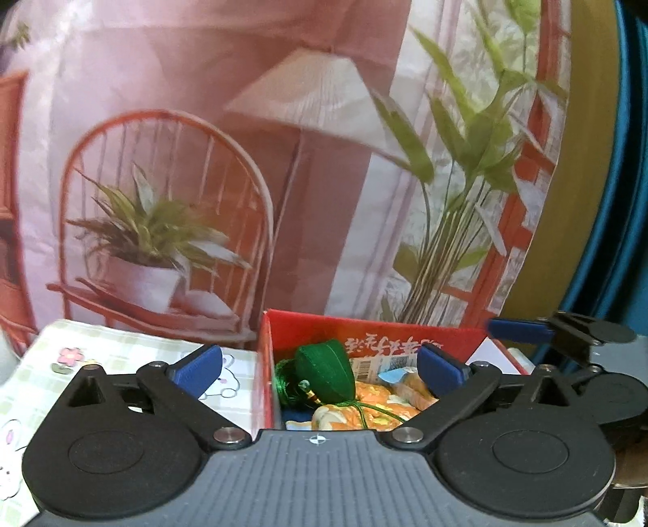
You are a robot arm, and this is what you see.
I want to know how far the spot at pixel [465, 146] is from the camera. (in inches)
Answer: 16.2
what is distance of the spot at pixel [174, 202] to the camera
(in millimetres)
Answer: 415
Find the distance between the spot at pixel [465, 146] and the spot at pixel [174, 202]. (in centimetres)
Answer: 46.6
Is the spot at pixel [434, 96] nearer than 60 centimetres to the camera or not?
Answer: Yes.
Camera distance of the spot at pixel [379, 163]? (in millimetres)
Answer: 420
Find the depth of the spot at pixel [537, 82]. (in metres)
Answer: 0.357
